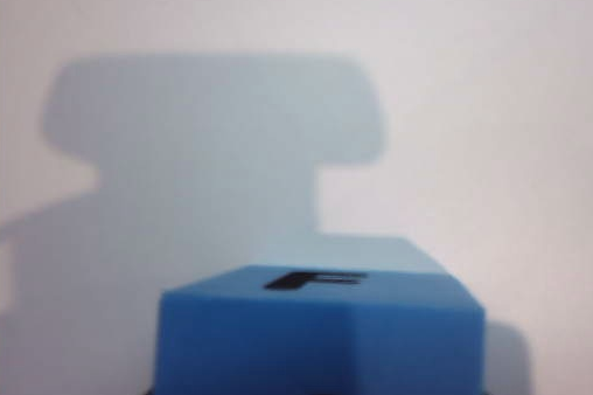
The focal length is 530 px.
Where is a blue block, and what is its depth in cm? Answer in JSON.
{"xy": [320, 368], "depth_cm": 7.8}
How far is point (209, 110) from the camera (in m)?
0.133
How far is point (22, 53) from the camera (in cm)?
13.7
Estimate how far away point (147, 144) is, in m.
0.134
